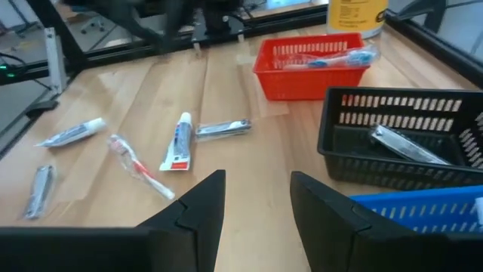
Prompt: If this image were displayed mirrored, would the part of the blue bin at (435,210) show up on the right or left half?
Response: left

Prompt: Would nudging the white tube at (87,128) a little to the right in the camera's view make the gap between the white tube at (87,128) and the gripper smaller or larger?
Response: smaller

Prompt: If the white tube at (87,128) were slid right in the camera's view with the gripper held still, would the two get closer?
Response: yes

